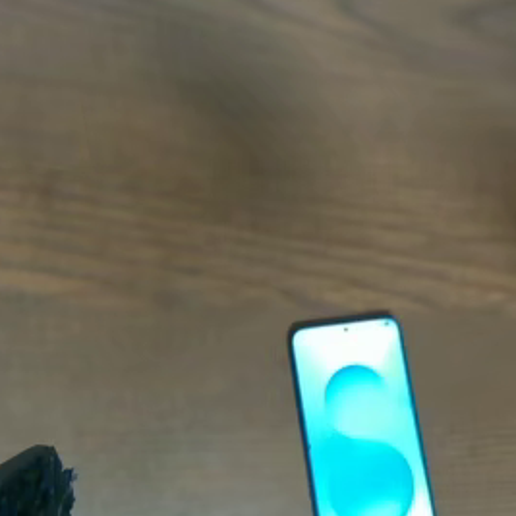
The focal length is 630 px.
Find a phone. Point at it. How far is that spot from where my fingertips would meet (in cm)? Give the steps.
Where the fingertips would meet: at (325, 483), depth ≈ 9.5 cm
Phone: at (372, 495), depth ≈ 38.0 cm
Ahead = object depth - fingertip depth = 38.0 - 9.5 = 28.5 cm
Right of the fingertips ≈ 2.5 cm
Down from the fingertips ≈ 10.8 cm
Total distance = √(ahead² + right² + down²) = √(28.5² + 2.5² + 10.8²) = 30.6 cm
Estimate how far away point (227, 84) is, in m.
0.437
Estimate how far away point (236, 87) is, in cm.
43.9
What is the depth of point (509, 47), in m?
0.527
